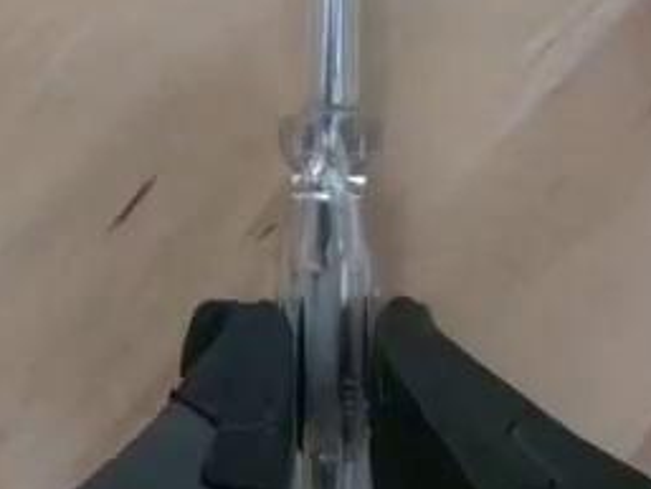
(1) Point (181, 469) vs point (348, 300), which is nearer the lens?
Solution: Going with point (181, 469).
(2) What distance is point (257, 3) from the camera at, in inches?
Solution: The camera is 3.9 in from point (257, 3).
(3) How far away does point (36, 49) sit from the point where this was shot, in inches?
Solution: It's roughly 3.8 in from the lens.
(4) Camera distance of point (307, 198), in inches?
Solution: 4.0 in from the camera.
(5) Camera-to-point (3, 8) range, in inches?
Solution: Somewhere near 3.7 in.
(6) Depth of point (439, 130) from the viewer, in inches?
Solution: Its depth is about 4.2 in.
